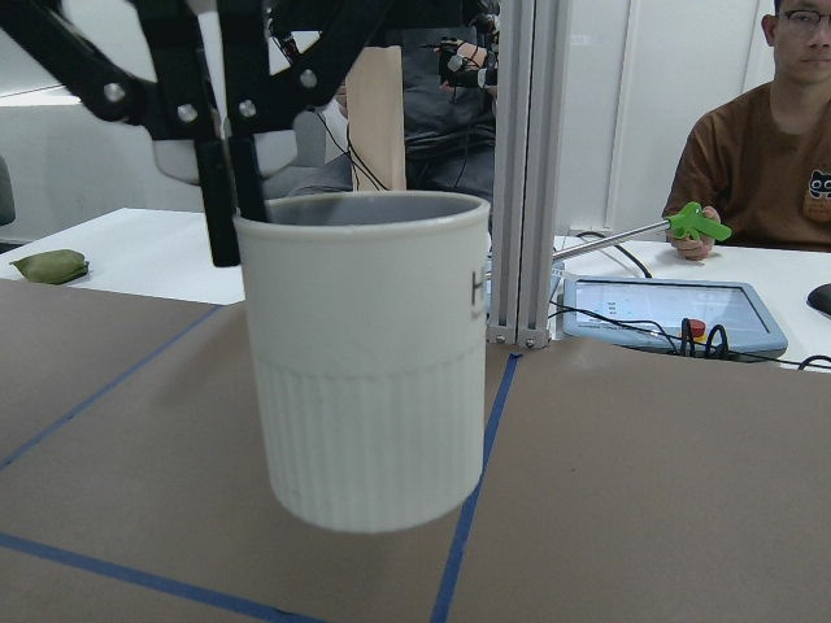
Could you tell me the width of the cup at column 365, row 282 in centimetres?
Answer:
approx. 9 cm
how long is the thing, the cup at column 365, row 282
(in centimetres)
Answer:
approx. 14 cm
